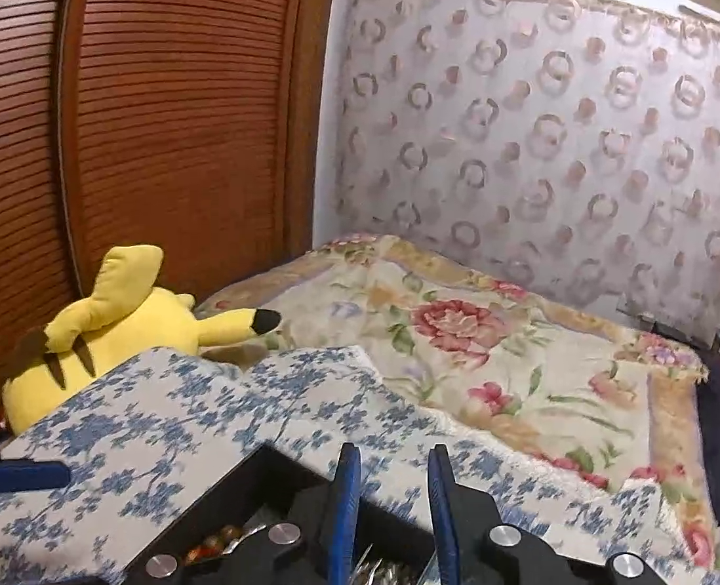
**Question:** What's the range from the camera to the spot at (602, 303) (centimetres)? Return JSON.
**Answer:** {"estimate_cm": 177}

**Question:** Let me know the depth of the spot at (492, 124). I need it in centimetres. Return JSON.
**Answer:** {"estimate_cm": 176}

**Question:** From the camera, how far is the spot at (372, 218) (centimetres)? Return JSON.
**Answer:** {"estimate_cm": 226}

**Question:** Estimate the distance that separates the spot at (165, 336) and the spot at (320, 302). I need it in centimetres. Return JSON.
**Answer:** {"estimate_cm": 49}

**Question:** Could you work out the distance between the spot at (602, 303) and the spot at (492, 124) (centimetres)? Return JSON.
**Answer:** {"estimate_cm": 104}

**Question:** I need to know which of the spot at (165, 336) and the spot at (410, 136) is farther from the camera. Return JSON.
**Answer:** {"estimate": "spot at (410, 136)"}

